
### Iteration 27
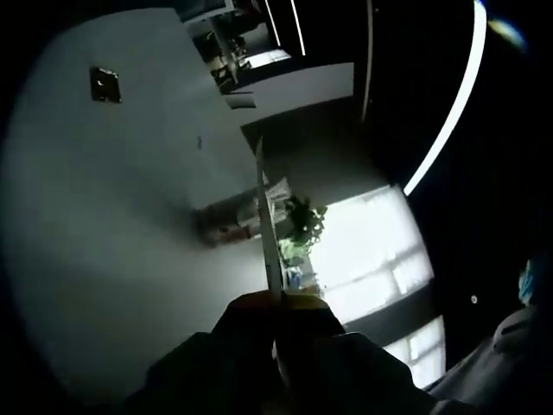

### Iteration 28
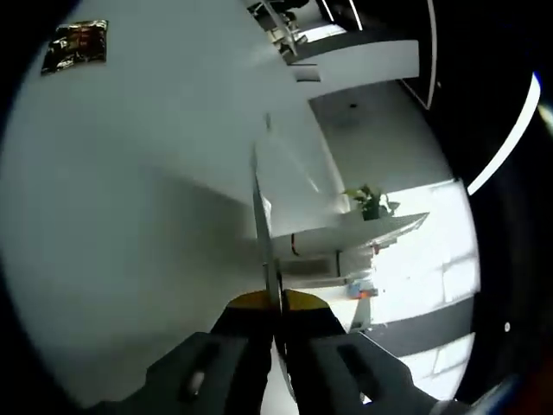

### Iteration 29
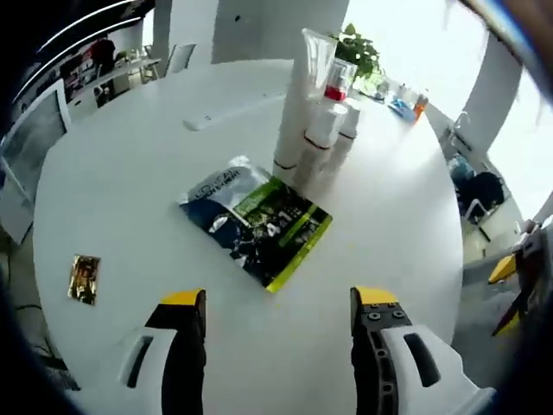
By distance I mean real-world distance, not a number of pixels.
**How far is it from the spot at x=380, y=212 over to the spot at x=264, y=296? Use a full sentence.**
The 3D distance between the spot at x=380, y=212 and the spot at x=264, y=296 comes to 0.20 meters.

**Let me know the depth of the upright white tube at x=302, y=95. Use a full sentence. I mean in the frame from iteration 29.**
The upright white tube at x=302, y=95 sits 0.13 meters from the camera.

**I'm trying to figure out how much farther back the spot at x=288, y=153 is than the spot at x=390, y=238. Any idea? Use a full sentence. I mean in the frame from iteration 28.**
Relative to the spot at x=390, y=238, the spot at x=288, y=153 is further back by 0.19 meters.

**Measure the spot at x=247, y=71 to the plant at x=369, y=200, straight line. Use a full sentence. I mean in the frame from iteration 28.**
From the spot at x=247, y=71 to the plant at x=369, y=200 it is 0.95 meters.

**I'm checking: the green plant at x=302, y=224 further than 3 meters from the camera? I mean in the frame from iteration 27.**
no

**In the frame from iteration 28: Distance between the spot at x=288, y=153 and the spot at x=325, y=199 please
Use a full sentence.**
Going straight from the spot at x=288, y=153 to the spot at x=325, y=199 covers 0.34 meters.

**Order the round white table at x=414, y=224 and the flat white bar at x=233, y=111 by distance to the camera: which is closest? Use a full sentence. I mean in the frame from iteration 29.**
Of the round white table at x=414, y=224 and the flat white bar at x=233, y=111, the camera is closer to the round white table.

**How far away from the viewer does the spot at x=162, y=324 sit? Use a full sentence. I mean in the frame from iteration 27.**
By my estimate, the spot at x=162, y=324 is 0.15 meters from the camera.

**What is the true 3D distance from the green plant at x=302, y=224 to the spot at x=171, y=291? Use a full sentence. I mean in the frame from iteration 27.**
The spot at x=171, y=291 lies at a distance from the green plant at x=302, y=224 of about 1.06 meters.

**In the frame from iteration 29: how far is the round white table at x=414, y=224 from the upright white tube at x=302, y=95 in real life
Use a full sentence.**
distance from the upright white tube at x=302, y=95 to the round white table at x=414, y=224 is roughly 0.26 meters

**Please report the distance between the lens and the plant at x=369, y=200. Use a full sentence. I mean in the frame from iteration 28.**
The image puts the plant at x=369, y=200 at a depth of 0.98 meters.

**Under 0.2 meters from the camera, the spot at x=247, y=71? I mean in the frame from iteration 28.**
no

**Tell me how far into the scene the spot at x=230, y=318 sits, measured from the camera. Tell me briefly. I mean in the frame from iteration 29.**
The spot at x=230, y=318 sits 0.14 meters from the camera.

